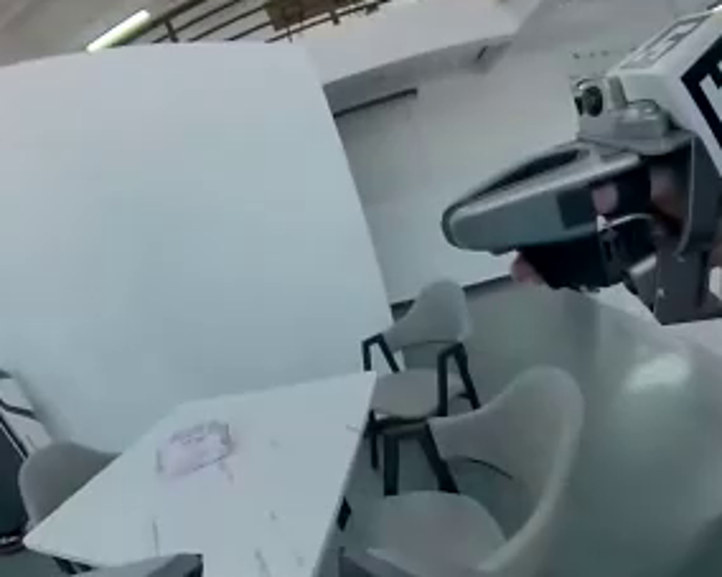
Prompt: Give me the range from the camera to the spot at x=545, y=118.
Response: ~388 cm

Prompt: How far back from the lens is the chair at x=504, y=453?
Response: ~77 cm

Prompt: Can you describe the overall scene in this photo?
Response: The photo shows an indoor space, tilted at an angle, with a white marble-patterned table surrounded by pale chairs with dark legs. Behind the table is a large plain white partition or wall. A hand holding a gripper-like device comes in from the upper right.

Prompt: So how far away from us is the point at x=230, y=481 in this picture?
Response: ~64 cm

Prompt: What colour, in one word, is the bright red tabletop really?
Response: White

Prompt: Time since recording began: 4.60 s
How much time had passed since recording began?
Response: 4.60 seconds

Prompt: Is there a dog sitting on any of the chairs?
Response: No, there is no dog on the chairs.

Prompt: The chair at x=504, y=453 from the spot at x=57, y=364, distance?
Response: ~245 cm

